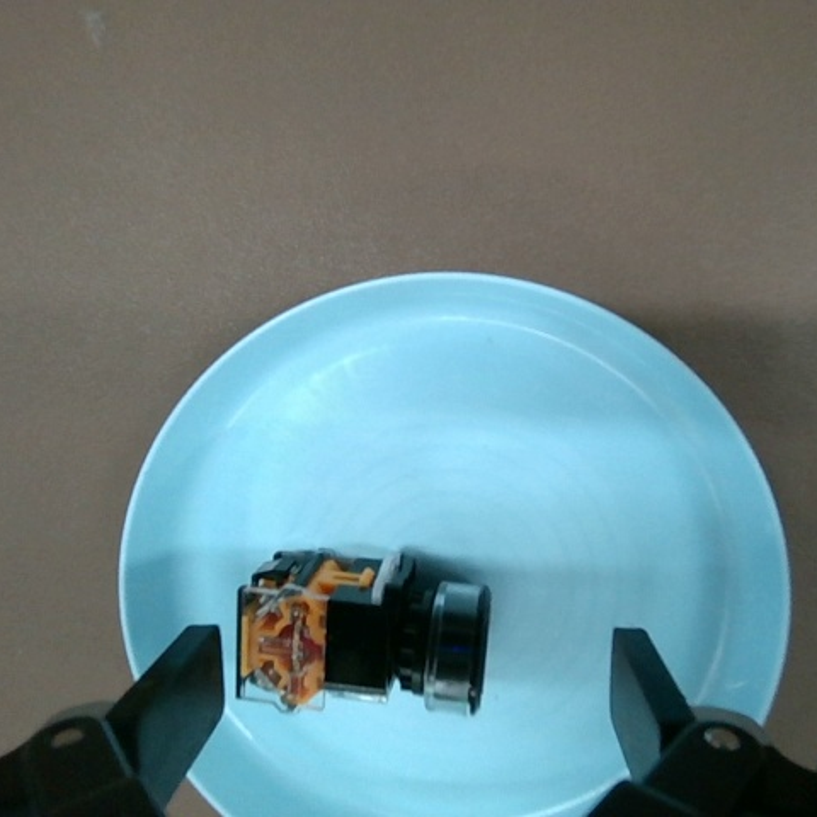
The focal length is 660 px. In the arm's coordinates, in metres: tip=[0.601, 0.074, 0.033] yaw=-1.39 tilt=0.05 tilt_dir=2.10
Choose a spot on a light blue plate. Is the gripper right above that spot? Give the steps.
Light blue plate: pixel (484, 424)
Where the gripper would land: (420, 649)
Gap right in the picture ≈ 0.017 m
Gap up in the picture ≈ 0.056 m
Picture right, in the arm's axes = (cos(yaw), sin(yaw)) = (cos(-1.39), sin(-1.39)) = (0.180, -0.984)
Picture up, in the arm's axes = (-sin(yaw), cos(yaw)) = (0.984, 0.180)
Move = gap right * picture right + gap up * picture up = 0.017 * (0.180, -0.984) + 0.056 * (0.984, 0.180) = (0.058, -0.007) m
Goal = tip + move = (0.601, 0.074) + (0.058, -0.007) = (0.659, 0.067) m
Length of the move = sqrt(0.058^2 + (-0.007)^2) = 0.058 m
Lined up (within 0.02 m)? 0.058 >= 0.02, so no
